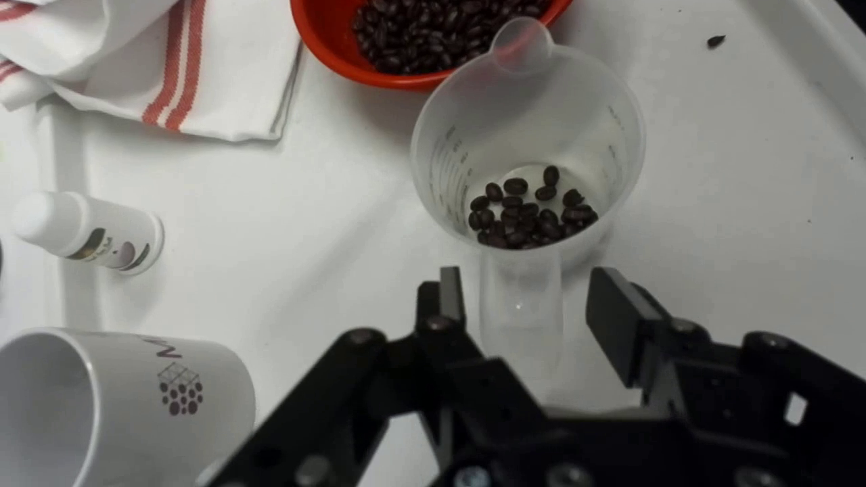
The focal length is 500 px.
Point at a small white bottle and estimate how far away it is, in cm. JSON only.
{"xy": [112, 234], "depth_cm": 29.3}
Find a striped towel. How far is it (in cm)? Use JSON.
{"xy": [217, 88], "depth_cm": 33.0}
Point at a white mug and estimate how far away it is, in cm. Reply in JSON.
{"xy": [183, 385], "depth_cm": 22.7}
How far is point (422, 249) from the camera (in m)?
0.27
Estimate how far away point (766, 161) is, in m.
0.23
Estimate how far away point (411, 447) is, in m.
0.25
